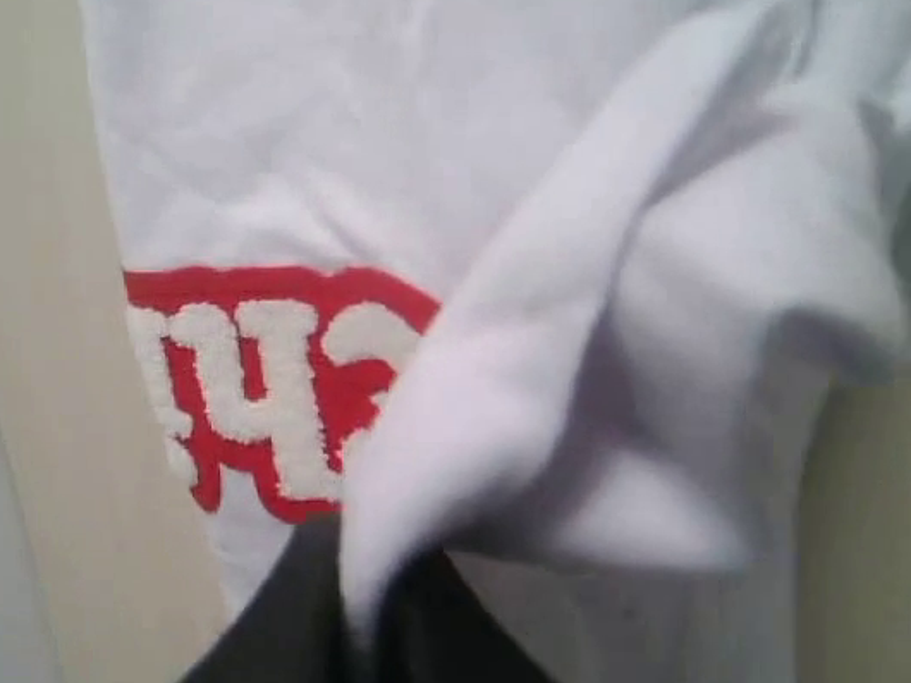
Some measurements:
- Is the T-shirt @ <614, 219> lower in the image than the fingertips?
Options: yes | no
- no
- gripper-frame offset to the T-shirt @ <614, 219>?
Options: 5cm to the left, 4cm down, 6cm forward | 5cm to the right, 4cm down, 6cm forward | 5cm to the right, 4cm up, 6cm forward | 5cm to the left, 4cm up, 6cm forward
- 5cm to the right, 4cm up, 6cm forward
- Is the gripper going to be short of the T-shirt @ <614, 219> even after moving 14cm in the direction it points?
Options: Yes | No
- No
